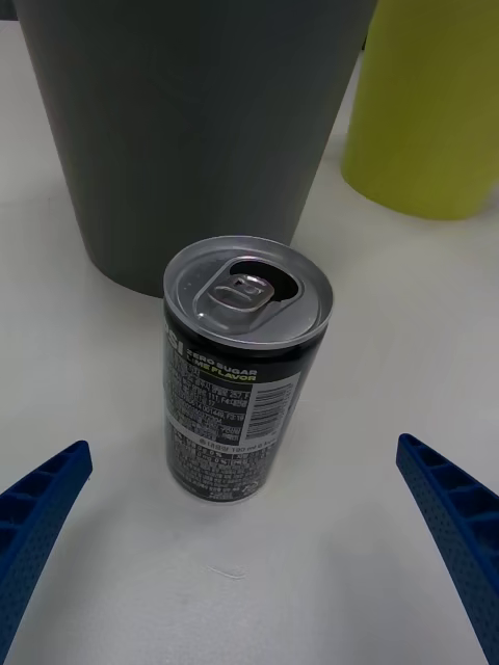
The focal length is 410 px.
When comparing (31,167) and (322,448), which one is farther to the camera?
(31,167)

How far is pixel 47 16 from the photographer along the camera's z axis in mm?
160

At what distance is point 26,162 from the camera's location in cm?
37.0

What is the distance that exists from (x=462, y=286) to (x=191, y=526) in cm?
27.8

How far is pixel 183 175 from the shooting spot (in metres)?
0.204

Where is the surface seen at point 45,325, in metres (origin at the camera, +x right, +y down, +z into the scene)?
(-0.119, -0.005, 0.239)

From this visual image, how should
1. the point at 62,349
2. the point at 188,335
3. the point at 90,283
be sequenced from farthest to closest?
1. the point at 90,283
2. the point at 62,349
3. the point at 188,335

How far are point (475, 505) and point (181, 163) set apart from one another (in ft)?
0.603

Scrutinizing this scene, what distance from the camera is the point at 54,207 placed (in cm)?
32.6

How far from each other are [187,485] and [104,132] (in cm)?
16.6

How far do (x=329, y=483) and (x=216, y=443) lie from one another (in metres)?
0.079

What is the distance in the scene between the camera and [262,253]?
14.0 centimetres

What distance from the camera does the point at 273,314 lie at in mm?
121

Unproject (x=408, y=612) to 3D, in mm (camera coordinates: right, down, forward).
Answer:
(64, 112, 162)

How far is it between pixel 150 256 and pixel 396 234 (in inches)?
9.33

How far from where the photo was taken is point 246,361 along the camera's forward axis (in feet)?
0.373

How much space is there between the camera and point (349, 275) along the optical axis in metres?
0.317

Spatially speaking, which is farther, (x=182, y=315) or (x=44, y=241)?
(x=44, y=241)

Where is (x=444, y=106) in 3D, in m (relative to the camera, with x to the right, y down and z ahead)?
(0.159, -0.186, 0.329)

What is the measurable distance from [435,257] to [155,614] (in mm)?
331

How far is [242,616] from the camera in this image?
154mm

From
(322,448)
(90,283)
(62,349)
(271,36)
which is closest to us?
(271,36)

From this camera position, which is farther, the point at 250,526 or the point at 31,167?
the point at 31,167
